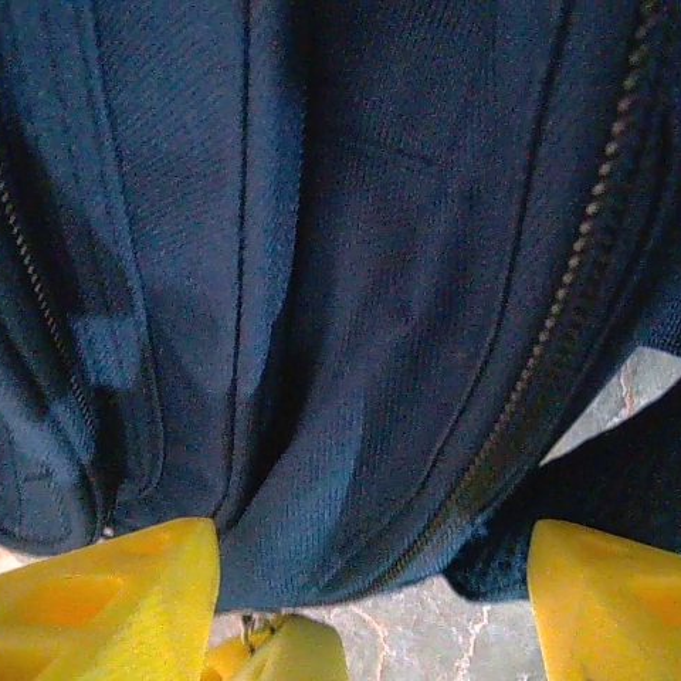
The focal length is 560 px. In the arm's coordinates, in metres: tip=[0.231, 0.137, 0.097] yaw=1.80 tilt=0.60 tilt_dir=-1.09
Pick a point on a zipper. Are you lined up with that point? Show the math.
Zipper: pixel (599, 230)
Spot straight below the gripper: (402, 509)
Error right in the image ≈ 0.020 m
Error up in the image ≈ 0.054 m
Image right, in the arm's axes = (cos(yaw), sin(yaw)) = (cos(1.80), sin(1.80)) = (-0.227, 0.974)
Image up, in the arm's axes = (-sin(yaw), cos(yaw)) = (-0.974, -0.227)
Move = error right × image right + error up × image up = 0.020 × (-0.227, 0.974) + 0.054 × (-0.974, -0.227) = (-0.057, 0.007) m
Goal = tip + move = (0.231, 0.137) + (-0.057, 0.007) = (0.174, 0.144) m
Distance to move = √((-0.057)² + 0.007²) = 0.057 m
Lined up (within 0.02 m)? 0.057 ≥ 0.02, so no
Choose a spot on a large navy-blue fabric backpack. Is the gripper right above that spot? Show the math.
Large navy-blue fabric backpack: pixel (195, 180)
Spot straight below the gripper: (402, 509)
Error right in the image ≈ -0.039 m
Error up in the image ≈ 0.053 m
Image right, in the arm's axes = (cos(yaw), sin(yaw)) = (cos(1.80), sin(1.80)) = (-0.227, 0.974)
Image up, in the arm's axes = (-sin(yaw), cos(yaw)) = (-0.974, -0.227)
Move = error right × image right + error up × image up = -0.039 × (-0.227, 0.974) + 0.053 × (-0.974, -0.227) = (-0.043, -0.050) m
Goal = tip + move = (0.231, 0.137) + (-0.043, -0.050) = (0.188, 0.087) m
Distance to move = √((-0.043)² + (-0.050)²) = 0.066 m
Lined up (within 0.02 m)? 0.066 ≥ 0.02, so no
